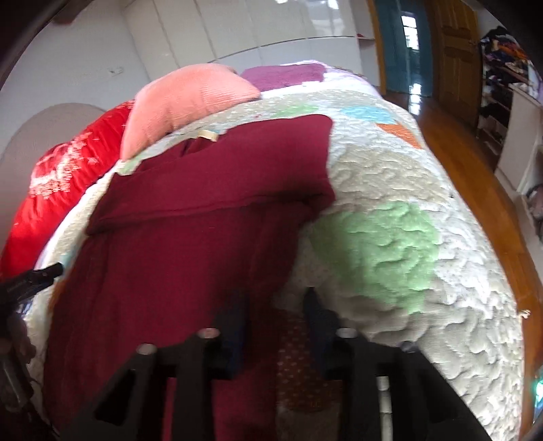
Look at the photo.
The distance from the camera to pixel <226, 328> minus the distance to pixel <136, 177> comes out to -19 centimeters.
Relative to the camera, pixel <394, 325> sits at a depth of 10 centimeters.
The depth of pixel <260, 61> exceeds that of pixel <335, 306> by 121 centimeters.
